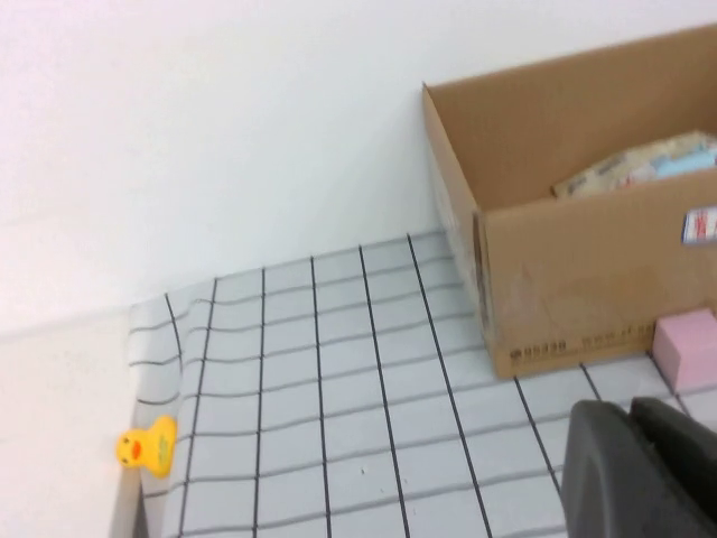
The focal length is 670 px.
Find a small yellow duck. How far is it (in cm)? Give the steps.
Pixel: (147, 450)
Opposite edges: (118, 439), (173, 448)
Apparent size = sqrt((173 - 118)^2 + (448 - 439)^2) = 56 px
True size: about 4.4 cm
Depth = focal length * true size / apparent size = 670 * 4.4 / 56 = 52.6 cm
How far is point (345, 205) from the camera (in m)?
0.647
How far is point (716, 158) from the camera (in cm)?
52.9
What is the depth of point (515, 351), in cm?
47.9
